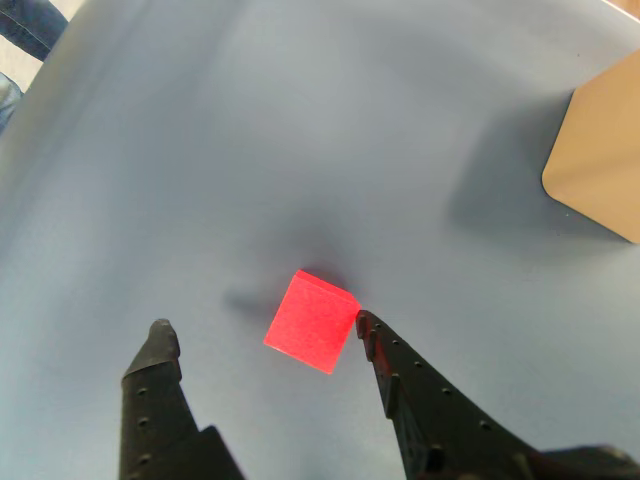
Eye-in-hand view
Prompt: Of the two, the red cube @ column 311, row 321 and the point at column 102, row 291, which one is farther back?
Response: point at column 102, row 291

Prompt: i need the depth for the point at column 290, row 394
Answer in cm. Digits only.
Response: 15.3

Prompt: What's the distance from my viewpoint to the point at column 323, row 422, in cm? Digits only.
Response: 15.3

